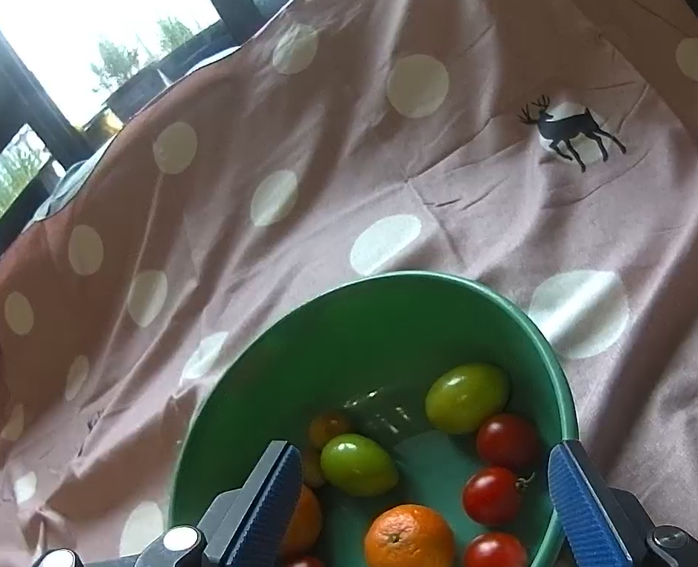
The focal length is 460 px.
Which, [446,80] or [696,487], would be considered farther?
[446,80]

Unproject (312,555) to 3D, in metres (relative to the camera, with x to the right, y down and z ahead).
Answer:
(-0.027, 0.153, 0.230)

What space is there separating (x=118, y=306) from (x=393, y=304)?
468 millimetres

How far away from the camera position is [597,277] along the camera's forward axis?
0.263 metres

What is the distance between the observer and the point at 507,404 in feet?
0.709

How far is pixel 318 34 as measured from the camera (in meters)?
0.503

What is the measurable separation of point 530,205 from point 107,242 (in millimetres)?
545

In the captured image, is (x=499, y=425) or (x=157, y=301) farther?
(x=157, y=301)

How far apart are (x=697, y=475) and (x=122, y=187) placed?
2.213ft

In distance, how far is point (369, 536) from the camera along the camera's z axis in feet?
0.628

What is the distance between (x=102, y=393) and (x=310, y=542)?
0.406m

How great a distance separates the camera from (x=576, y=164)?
34.4 centimetres

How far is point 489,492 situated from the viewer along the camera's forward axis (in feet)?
0.610

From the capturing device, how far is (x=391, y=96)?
0.462m

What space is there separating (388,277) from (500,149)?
236 millimetres

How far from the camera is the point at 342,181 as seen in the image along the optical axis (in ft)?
1.584

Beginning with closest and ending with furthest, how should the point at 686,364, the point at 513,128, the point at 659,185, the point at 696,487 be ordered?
1. the point at 696,487
2. the point at 686,364
3. the point at 659,185
4. the point at 513,128

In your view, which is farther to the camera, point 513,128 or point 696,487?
point 513,128

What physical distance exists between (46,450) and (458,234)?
0.603 meters

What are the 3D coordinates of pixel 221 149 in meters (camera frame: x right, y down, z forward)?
(-0.165, -0.170, 0.552)

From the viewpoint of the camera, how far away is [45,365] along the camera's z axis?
615 mm

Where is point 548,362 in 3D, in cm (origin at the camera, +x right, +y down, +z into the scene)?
(7.2, 2.8, 15.4)

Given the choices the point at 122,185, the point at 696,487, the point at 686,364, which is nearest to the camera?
the point at 696,487
